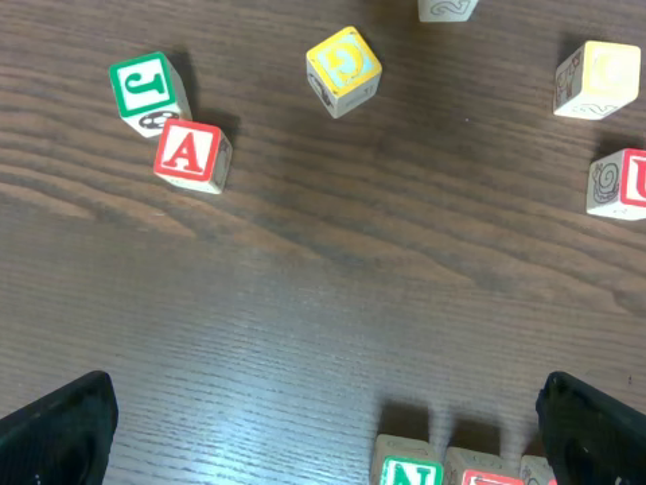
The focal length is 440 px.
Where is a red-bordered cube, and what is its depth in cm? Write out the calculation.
Pixel: (193, 156)
Opposite edges: (159, 148), (229, 163)
Apparent size = sqrt((229 - 159)^2 + (163 - 148)^2) = 72 px
True size ≈ 3.6 cm
Distance from the camera = focal length * true size / apparent size = 440 * 3.6 / 72 = 22.0 cm
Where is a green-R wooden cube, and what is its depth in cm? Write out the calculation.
Pixel: (148, 86)
Opposite edges: (117, 105), (183, 85)
Apparent size = sqrt((183 - 117)^2 + (105 - 85)^2) = 69 px
True size ≈ 3.5 cm
Distance from the camera = focal length * true size / apparent size = 440 * 3.5 / 69 = 22.3 cm
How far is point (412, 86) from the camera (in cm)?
25.7
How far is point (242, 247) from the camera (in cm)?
25.0
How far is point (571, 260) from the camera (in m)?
0.249
